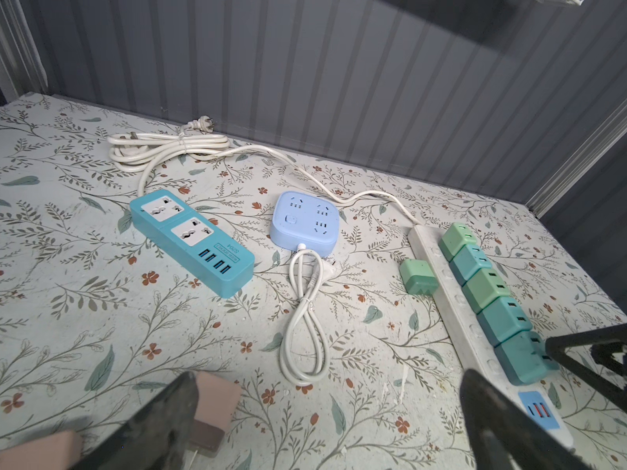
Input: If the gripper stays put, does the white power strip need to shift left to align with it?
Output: Yes
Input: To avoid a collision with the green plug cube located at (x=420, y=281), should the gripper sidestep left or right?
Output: Left
